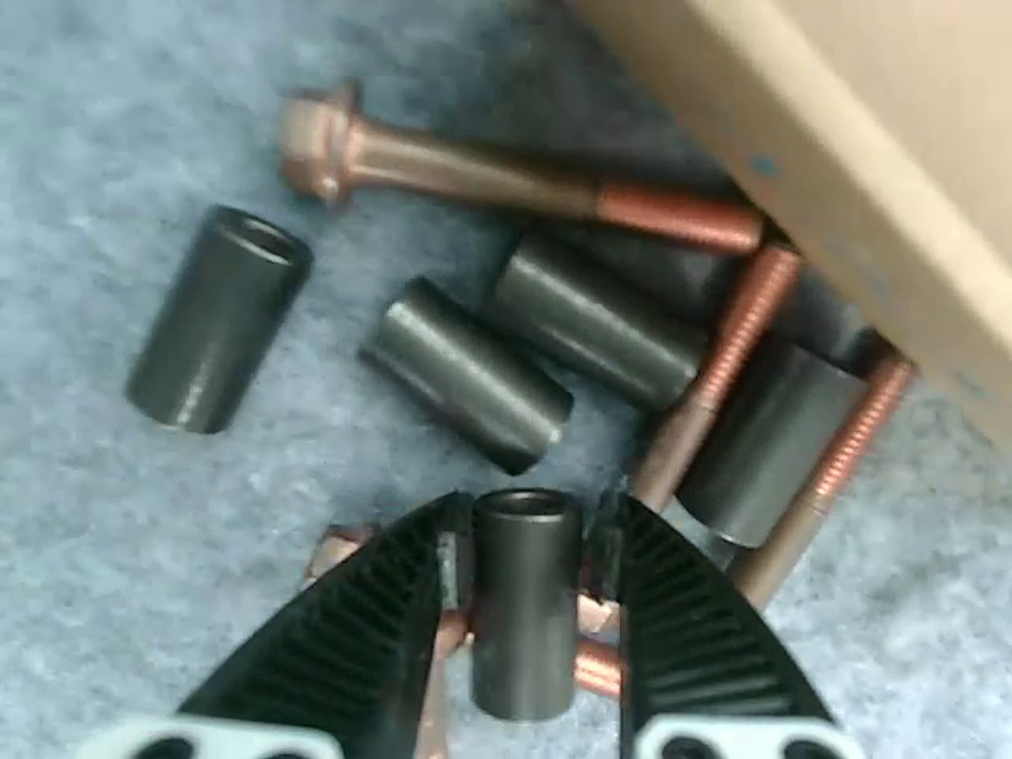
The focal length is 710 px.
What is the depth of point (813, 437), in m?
0.119
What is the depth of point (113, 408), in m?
0.130
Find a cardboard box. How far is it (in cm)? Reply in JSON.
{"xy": [823, 143], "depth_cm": 6.7}
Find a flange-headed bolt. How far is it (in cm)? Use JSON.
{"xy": [476, 166], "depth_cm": 10.7}
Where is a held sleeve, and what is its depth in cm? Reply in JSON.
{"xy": [525, 625], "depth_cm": 11.2}
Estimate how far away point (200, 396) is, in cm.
11.4
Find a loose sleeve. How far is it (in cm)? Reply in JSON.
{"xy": [214, 317], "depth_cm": 11.0}
